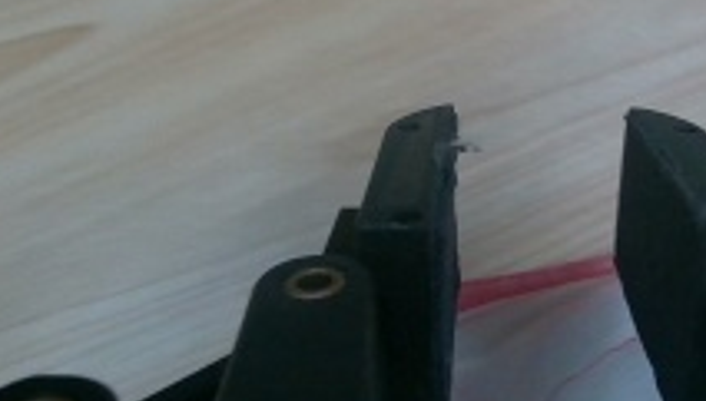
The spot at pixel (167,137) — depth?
6.1 inches
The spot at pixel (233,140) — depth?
6.0 inches
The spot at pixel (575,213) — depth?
5.4 inches
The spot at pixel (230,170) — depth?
5.9 inches
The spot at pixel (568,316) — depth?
5.1 inches
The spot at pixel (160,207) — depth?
5.8 inches
